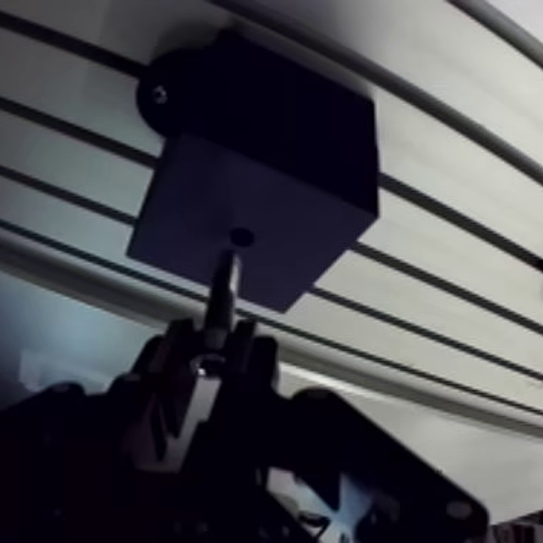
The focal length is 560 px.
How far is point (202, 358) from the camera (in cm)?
16.6
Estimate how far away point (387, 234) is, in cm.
30.3
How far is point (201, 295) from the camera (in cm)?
36.0
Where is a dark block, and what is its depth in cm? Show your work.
Position in the image: (266, 174)
Edge pixels: (168, 141), (375, 217)
Size in pixels = sqrt((375 - 168)^2 + (217 - 141)^2) = 221 px
Actual size ≈ 7.6 cm
Distance = focal length * actual size / size in pixels = 560 * 7.6 / 221 = 19.3 cm
